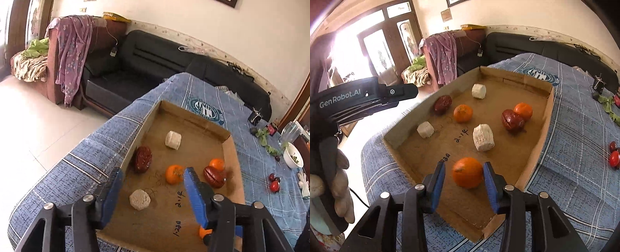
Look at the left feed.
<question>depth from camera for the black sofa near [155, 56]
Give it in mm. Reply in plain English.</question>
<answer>The black sofa near [155, 56] is at a depth of 1367 mm.</answer>
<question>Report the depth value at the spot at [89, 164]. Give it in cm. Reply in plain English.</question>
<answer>From the lens, the spot at [89, 164] is about 18.6 cm away.</answer>
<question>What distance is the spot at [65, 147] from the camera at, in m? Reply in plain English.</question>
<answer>In camera coordinates, the spot at [65, 147] has a depth of 0.973 m.</answer>
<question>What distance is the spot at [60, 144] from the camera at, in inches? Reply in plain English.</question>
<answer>In camera coordinates, the spot at [60, 144] has a depth of 38.5 in.</answer>
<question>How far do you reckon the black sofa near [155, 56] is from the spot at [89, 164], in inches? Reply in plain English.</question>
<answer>The spot at [89, 164] lies at a distance from the black sofa near [155, 56] of about 55.9 in.</answer>
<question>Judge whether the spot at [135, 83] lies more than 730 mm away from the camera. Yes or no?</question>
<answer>Yes</answer>
